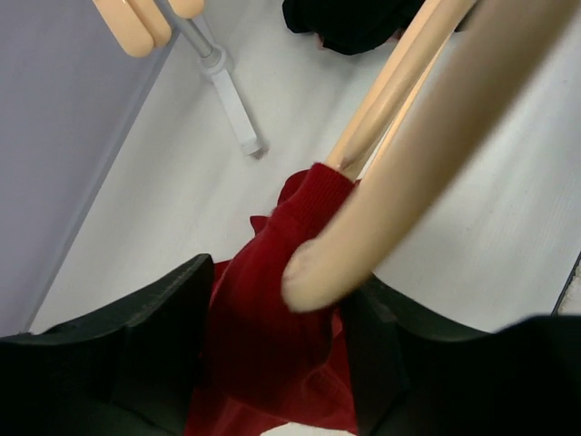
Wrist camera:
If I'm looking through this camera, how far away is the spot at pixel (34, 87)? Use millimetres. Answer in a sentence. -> From the lens, the spot at pixel (34, 87) is about 511 millimetres away.
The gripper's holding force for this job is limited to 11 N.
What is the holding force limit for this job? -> 11 N
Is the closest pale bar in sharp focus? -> No, it is blurry.
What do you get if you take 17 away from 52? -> Taking 17 away from 52 leaves 35.
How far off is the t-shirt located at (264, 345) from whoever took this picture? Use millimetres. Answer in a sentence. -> Judging by eye, the t-shirt located at (264, 345) is 112 millimetres from the camera.
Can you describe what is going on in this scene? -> Dark gripper jaws at the bottom of the view are at a bunched piece of red fabric. Pale, rounded bars reach across the view near the fabric, and a black cloth-like item is at the top. Behind them is a plain, light-coloured surface.
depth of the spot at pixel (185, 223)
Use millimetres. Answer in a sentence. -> The camera is separated from the spot at pixel (185, 223) by 579 millimetres.
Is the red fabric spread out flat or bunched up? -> The red fabric is bunched up.
